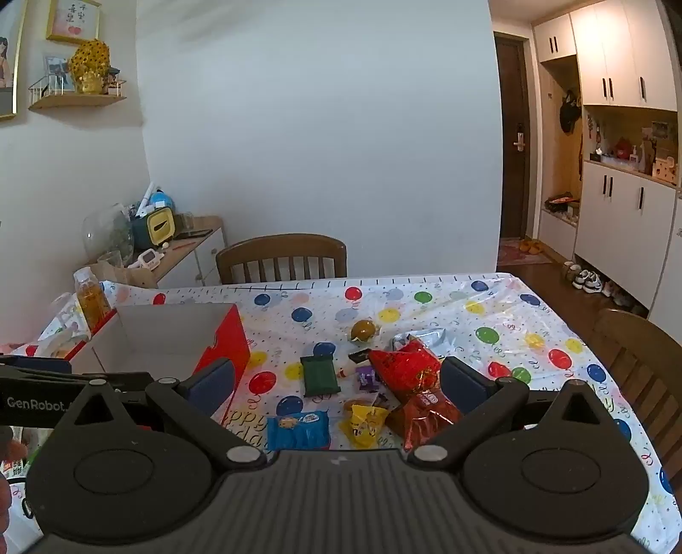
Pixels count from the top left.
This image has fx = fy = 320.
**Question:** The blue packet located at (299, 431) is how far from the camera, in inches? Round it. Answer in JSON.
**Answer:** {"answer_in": 14}

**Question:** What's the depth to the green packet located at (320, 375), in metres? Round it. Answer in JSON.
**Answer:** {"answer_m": 0.47}

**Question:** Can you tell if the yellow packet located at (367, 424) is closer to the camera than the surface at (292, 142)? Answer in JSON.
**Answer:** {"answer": true}

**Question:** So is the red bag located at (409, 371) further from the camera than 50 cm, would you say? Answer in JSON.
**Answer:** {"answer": false}

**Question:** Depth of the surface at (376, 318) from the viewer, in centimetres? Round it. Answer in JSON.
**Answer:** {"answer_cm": 62}

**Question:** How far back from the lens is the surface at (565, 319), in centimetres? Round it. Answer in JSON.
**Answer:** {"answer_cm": 168}

